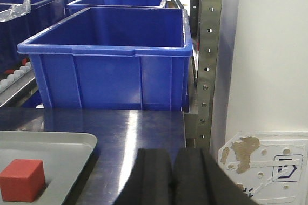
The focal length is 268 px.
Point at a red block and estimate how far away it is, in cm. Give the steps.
Pixel: (21, 180)
Edge pixels: (22, 159), (22, 202)
Size in the image = 202 − 159 = 43 px
True size ≈ 4.8 cm
Distance = focal length × true size / size in the image = 268 × 4.8 / 43 = 29.9 cm
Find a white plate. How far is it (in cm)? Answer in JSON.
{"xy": [272, 173], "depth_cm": 83.7}
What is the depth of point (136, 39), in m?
0.950
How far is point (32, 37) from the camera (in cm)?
56.9
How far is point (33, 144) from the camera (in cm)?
42.5
